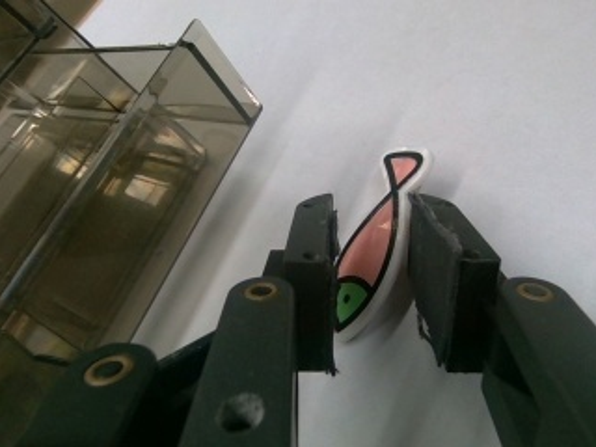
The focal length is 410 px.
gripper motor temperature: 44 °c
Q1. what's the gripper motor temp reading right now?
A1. 44 °c

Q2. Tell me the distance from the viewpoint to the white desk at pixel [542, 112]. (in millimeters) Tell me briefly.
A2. Its depth is about 110 millimeters.

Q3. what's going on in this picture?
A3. a black robot gripper has its two fingers around a small pink and green fish-shaped object on a white surface, with a see-through smoky plastic container off to the left.

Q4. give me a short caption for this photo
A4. a gripper closing on a little fish-shaped piece beside a clear tinted container.

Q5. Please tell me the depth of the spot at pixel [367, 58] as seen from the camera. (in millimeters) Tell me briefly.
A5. I'd estimate 160 millimeters.

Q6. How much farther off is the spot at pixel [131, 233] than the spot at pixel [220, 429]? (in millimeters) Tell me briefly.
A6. Looks like 46 millimeters.

